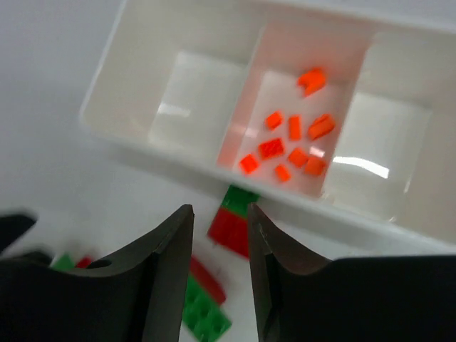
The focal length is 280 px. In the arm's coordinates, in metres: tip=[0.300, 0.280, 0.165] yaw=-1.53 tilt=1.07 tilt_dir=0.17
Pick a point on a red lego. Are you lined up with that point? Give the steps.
Red lego: pixel (226, 231)
Where the gripper would land if it went straight down: (255, 215)
Error right in the picture ≈ -0.024 m
Error up in the picture ≈ -0.014 m
Picture right, in the arm's axes = (cos(yaw), sin(yaw)) = (cos(-1.53), sin(-1.53)) = (0.041, -0.999)
Picture up, in the arm's axes = (-sin(yaw), cos(yaw)) = (0.999, 0.041)
Move = error right × picture right + error up × picture up = -0.024 × (0.041, -0.999) + (-0.014) × (0.999, 0.041) = (-0.015, 0.023) m
Goal = tip + move = (0.300, 0.280) + (-0.015, 0.023) = (0.285, 0.303) m
Distance to move = √((-0.015)² + 0.023²) = 0.027 m
Lined up (within 0.02 m)? 0.027 ≥ 0.02, so no
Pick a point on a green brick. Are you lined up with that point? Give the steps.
Green brick: pixel (203, 317)
Where the gripper would land if it went straight down: (255, 215)
Error right in the picture ≈ -0.041 m
Error up in the picture ≈ -0.085 m
Picture right, in the arm's axes = (cos(yaw), sin(yaw)) = (cos(-1.53), sin(-1.53)) = (0.041, -0.999)
Picture up, in the arm's axes = (-sin(yaw), cos(yaw)) = (0.999, 0.041)
Move = error right × picture right + error up × picture up = -0.041 × (0.041, -0.999) + (-0.085) × (0.999, 0.041) = (-0.087, 0.037) m
Goal = tip + move = (0.300, 0.280) + (-0.087, 0.037) = (0.213, 0.317) m
Distance to move = √((-0.087)² + 0.037²) = 0.095 m
Lined up (within 0.02 m)? 0.095 ≥ 0.02, so no
